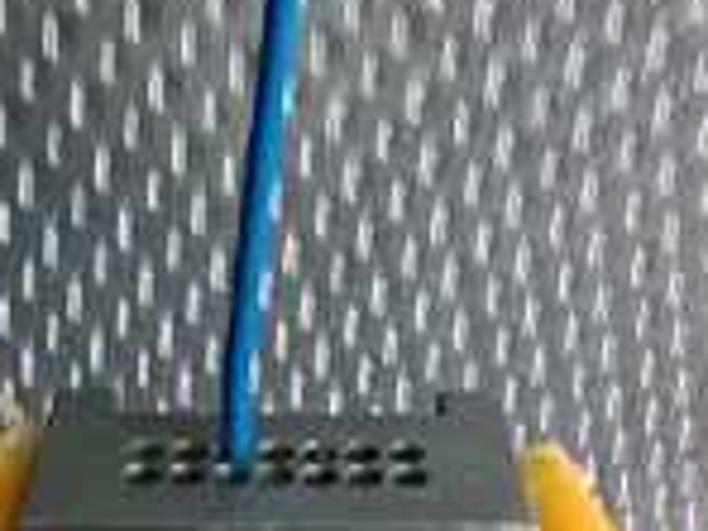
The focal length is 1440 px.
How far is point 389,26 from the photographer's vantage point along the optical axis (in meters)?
0.344

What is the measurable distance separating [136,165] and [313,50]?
0.054 metres

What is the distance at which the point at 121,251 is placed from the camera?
376mm

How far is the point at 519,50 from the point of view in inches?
13.88

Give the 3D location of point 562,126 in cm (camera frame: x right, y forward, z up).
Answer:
(5.2, 36.8, 3.5)

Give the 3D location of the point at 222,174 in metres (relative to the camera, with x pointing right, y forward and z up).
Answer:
(-0.034, 0.365, 0.023)

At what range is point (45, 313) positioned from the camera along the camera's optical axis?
38.6 centimetres

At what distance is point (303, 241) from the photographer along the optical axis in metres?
0.381

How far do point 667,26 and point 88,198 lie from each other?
0.149 metres

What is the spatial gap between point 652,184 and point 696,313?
0.163 feet

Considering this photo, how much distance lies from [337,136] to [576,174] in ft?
0.212

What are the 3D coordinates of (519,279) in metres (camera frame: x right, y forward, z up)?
(0.045, 0.398, -0.004)

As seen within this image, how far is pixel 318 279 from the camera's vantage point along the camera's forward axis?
39.0 cm

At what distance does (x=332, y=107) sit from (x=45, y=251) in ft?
0.279

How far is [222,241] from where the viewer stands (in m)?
0.378

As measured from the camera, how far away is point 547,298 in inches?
15.90

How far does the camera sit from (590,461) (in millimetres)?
447
